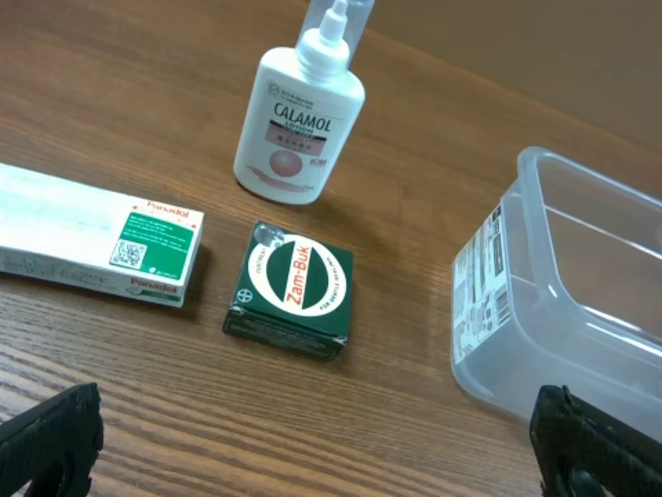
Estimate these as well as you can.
Question: Compared with the point at <21, 47>, is the point at <77, 376> farther from the camera? (yes/no)
Answer: No

Question: Of the two, the point at <437, 231> and the point at <408, 435>, which one is farther back?
Answer: The point at <437, 231>, I'd say.

Question: Is the point at <178, 127> out past 0.2 m from the camera? (yes/no)
Answer: Yes

